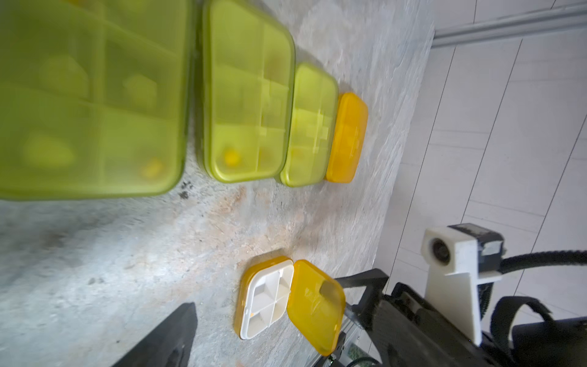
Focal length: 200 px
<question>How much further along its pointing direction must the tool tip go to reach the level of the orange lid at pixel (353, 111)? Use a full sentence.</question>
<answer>The along-axis distance from the fingertips to the orange lid at pixel (353, 111) works out to 7.0 inches.</answer>
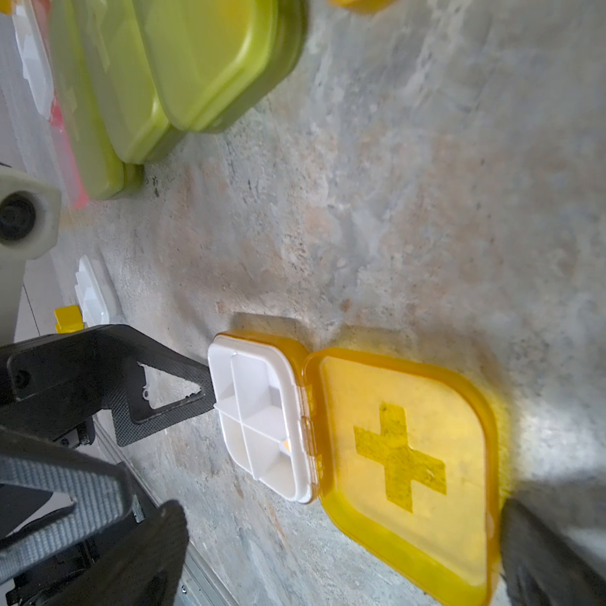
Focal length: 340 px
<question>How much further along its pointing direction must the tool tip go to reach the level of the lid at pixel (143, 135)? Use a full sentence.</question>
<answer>The along-axis distance from the fingertips to the lid at pixel (143, 135) works out to 4.5 inches.</answer>
